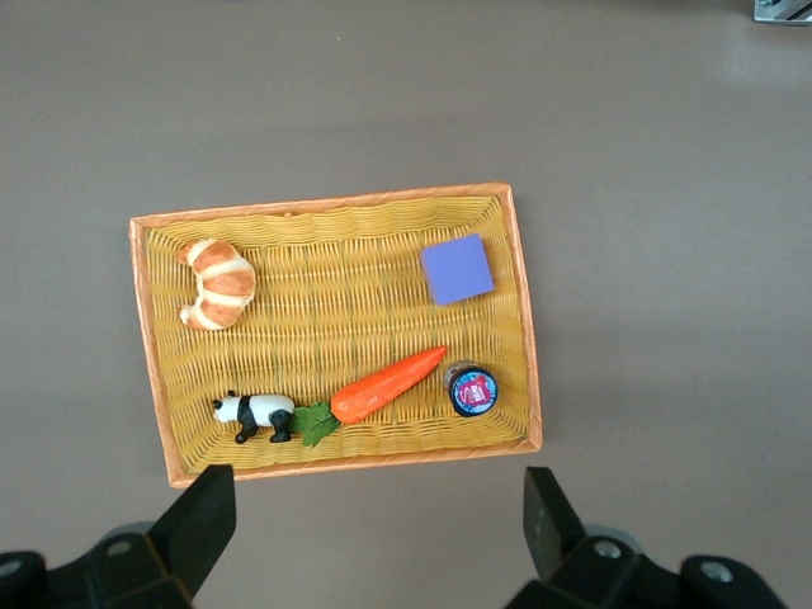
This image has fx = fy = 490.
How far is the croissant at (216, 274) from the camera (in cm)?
52.3
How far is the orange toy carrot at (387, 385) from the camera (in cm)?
53.9
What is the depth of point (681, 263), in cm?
57.9
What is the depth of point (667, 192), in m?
0.576
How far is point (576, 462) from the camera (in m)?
0.582
